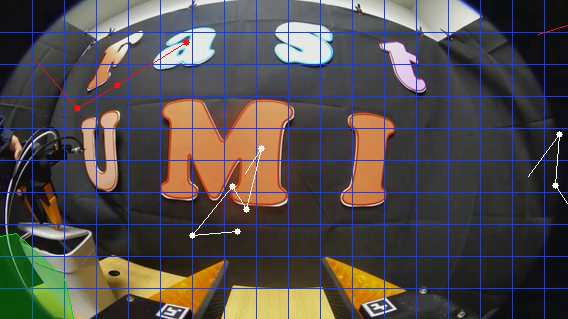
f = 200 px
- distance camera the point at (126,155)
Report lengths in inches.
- 18.1 inches
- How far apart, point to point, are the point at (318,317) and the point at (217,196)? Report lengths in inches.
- 20.3 inches
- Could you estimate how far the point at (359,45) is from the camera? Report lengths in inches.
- 20.4 inches
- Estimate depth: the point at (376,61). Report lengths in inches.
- 20.3 inches
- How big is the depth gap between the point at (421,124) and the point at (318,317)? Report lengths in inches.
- 5.1 inches
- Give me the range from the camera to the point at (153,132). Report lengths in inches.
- 18.4 inches
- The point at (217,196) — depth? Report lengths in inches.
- 18.7 inches
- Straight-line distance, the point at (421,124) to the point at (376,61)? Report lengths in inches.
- 10.8 inches
